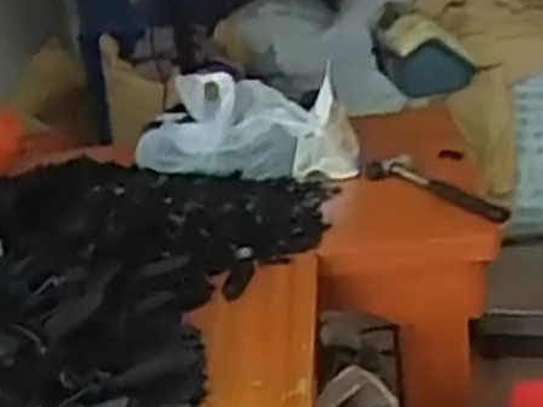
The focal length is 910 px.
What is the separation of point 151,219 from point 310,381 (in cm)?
35.4

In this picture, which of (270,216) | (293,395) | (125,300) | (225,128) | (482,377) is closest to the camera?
(293,395)

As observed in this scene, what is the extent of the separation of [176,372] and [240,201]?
1.253 ft

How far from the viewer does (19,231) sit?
112.3 cm

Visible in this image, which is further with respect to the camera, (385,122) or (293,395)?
(385,122)

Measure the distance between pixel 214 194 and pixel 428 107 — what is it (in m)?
0.68

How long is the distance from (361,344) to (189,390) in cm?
113.1

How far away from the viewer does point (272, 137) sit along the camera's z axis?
48.14 inches

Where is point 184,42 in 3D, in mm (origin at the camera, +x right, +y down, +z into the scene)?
(-226, -416, 2405)

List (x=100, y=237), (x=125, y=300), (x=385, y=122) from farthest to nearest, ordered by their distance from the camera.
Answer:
(x=385, y=122) → (x=100, y=237) → (x=125, y=300)

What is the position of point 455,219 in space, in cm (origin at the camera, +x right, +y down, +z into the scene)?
(20.9, 1.9, 104.8)

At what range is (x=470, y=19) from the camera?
243.1cm

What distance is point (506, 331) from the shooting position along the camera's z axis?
1.73m

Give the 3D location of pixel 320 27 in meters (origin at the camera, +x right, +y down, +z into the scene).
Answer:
(0.151, -0.543, 2.878)

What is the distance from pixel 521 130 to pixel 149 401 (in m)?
1.71

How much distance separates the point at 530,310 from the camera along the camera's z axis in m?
1.70

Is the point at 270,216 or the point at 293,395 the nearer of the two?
the point at 293,395

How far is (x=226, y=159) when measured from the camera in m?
1.22

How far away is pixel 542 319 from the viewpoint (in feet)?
5.62

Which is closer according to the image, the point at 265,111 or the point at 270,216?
the point at 270,216

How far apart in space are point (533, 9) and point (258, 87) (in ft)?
5.25

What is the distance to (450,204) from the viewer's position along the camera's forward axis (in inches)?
43.47

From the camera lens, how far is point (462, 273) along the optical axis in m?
1.01
